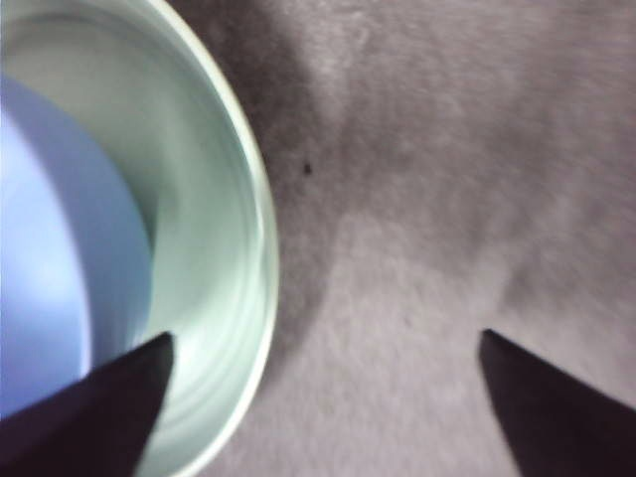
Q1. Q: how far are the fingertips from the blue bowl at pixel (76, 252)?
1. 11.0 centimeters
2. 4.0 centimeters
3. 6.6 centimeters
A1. 3

